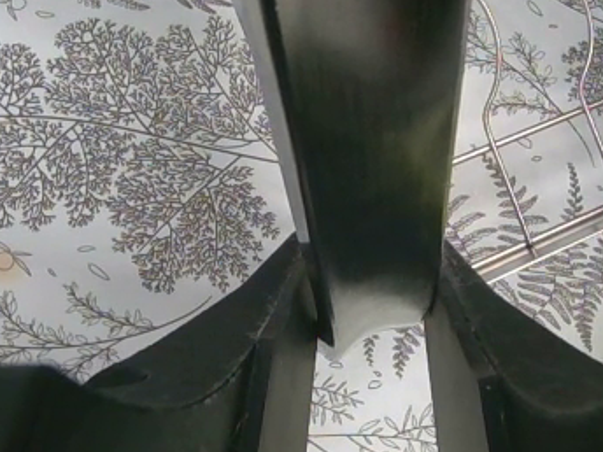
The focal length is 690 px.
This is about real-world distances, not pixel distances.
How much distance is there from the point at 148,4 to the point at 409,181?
8.24 inches

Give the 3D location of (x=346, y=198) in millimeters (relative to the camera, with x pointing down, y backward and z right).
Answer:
(-4, -95, 6)

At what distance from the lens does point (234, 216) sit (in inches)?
10.58

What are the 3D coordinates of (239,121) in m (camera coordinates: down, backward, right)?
(-0.041, -0.270, -0.024)

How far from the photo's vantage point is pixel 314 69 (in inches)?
2.89

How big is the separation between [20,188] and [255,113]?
0.090 meters

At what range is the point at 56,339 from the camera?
0.262 metres

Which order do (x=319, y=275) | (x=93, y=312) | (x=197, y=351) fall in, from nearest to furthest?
(x=197, y=351) < (x=319, y=275) < (x=93, y=312)

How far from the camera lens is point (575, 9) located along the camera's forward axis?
284 mm

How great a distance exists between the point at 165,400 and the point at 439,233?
0.175 feet

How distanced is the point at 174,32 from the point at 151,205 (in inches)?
2.69

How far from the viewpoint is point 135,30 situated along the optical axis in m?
0.269

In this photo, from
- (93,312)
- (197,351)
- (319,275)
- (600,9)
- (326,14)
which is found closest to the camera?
(326,14)

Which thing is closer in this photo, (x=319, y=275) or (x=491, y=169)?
(x=319, y=275)

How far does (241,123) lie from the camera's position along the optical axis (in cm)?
27.0

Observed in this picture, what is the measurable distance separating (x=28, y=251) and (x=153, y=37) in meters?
0.092

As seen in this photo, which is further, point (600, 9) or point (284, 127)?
point (600, 9)

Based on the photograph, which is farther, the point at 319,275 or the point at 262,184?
the point at 262,184

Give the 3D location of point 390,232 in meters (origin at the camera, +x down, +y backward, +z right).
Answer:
(0.001, -0.103, 0.013)

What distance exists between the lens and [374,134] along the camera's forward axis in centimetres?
8.3

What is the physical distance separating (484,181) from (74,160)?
0.525 feet

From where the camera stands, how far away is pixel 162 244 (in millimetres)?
266

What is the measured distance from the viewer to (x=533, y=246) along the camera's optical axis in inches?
10.92
